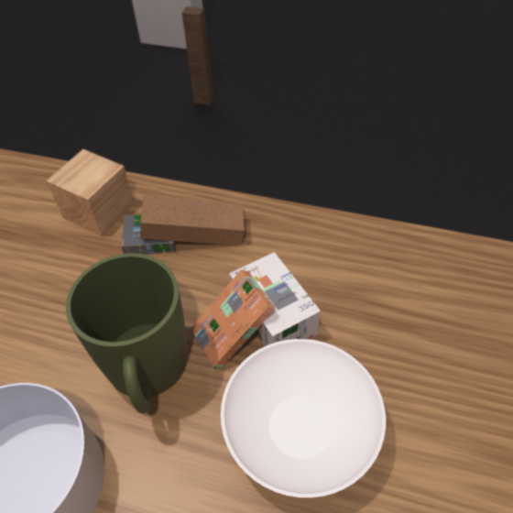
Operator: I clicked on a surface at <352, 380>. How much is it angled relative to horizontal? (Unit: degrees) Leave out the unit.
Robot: 45
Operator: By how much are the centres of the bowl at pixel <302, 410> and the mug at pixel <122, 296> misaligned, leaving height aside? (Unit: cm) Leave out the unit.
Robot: 15.9
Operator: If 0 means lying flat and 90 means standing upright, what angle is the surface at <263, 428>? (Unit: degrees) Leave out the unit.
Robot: 32
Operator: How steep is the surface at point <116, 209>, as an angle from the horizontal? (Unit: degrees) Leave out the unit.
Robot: 90
